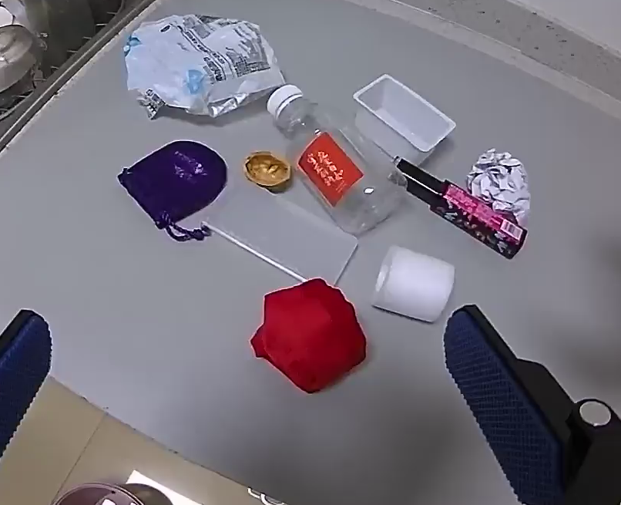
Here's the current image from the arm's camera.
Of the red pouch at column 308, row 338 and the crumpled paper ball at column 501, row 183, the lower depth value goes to the red pouch.
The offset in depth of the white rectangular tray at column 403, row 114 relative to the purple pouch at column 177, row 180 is 0.07 metres.
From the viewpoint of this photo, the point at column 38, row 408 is 0.97 metres away.
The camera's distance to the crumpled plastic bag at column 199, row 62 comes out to 0.36 metres.
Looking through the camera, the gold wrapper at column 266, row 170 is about 0.37 metres away.
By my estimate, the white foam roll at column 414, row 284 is 0.31 metres from the camera.
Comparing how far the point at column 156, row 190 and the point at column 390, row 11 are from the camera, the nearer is the point at column 156, row 190.
